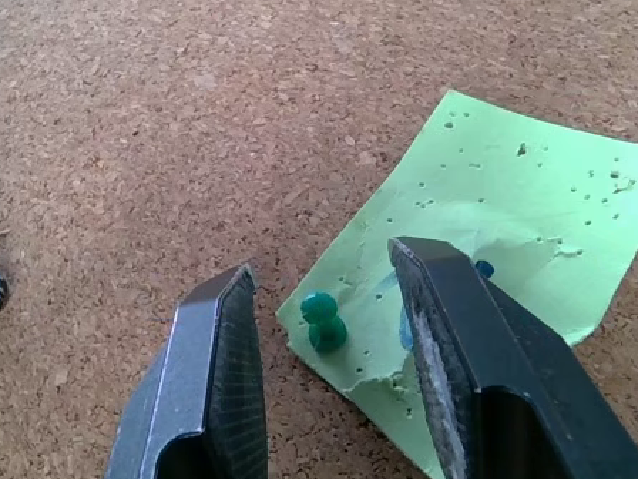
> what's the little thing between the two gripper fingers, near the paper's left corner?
it's a green pushpin.
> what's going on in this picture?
two dark gripper fingers are held over a cork surface, near a worn green paper note full of small holes with pushpins in it.
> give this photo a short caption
gripper reaching toward a pinned green note
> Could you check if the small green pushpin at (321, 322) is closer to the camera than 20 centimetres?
Yes.
